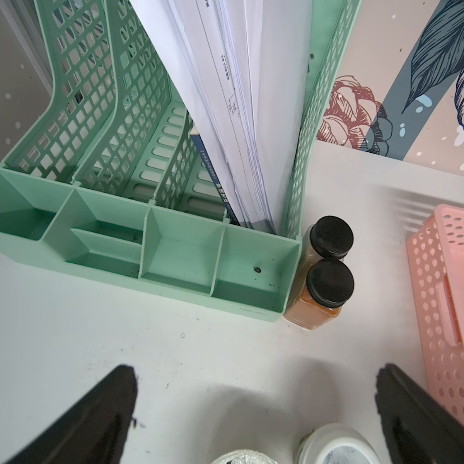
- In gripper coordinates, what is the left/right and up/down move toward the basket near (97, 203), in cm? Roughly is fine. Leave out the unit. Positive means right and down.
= -18, 2
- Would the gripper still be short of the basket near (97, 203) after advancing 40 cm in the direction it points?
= No.
